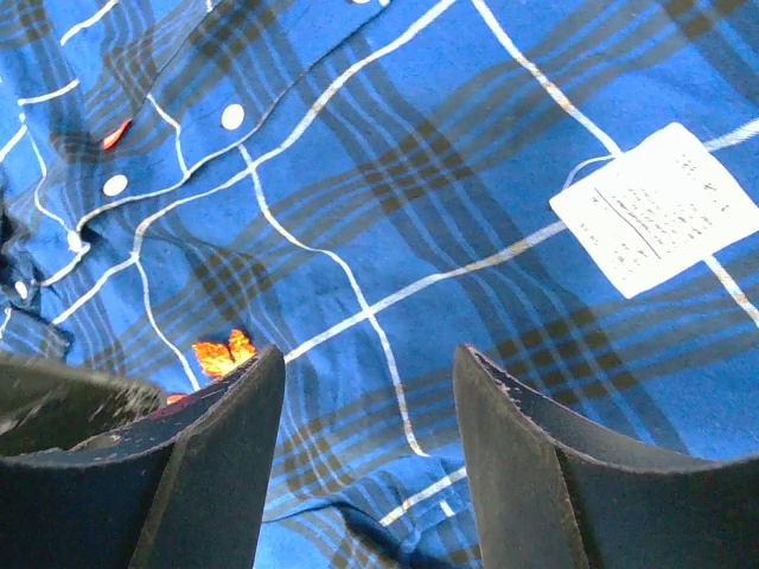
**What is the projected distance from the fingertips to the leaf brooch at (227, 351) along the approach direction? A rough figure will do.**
5 centimetres

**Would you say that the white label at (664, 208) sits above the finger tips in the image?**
yes

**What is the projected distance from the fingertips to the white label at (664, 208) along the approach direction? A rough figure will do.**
4 centimetres

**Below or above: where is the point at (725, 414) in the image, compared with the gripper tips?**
below

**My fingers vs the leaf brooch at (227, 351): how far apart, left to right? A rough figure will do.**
8 centimetres to the left

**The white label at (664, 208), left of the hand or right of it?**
right

